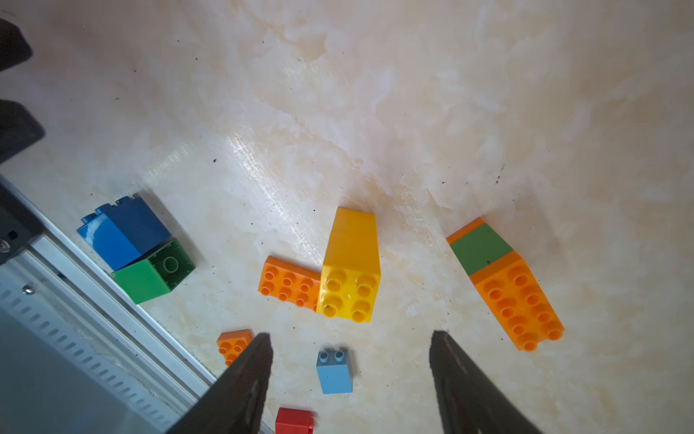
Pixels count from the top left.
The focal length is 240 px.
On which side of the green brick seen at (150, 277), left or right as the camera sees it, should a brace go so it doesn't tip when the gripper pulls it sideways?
right
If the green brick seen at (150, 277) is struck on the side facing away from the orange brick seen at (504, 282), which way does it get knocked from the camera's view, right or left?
right
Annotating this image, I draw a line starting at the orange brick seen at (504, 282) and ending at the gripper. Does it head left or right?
left
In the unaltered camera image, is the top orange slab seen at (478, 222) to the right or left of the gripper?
right
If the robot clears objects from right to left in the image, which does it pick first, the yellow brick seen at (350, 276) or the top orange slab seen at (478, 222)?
the top orange slab
